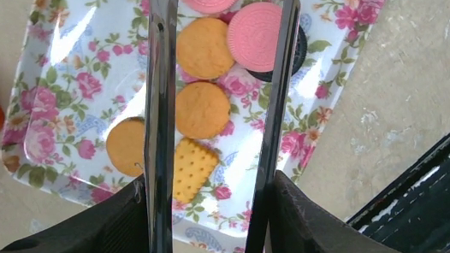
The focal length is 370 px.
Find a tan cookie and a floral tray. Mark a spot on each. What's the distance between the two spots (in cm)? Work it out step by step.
Tan cookie: at (202, 101), depth ≈ 25.9 cm
Floral tray: at (78, 91), depth ≈ 26.7 cm
Gap across the image ≈ 9.2 cm
Depth gap = 26.7 - 25.9 = 0.8 cm
Total distance = √(gap across the image² + depth gap²) = √(9.2² + 0.8²) = 9.2 cm
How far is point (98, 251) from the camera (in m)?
0.076
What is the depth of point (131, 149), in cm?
27.0
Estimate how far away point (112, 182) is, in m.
0.286
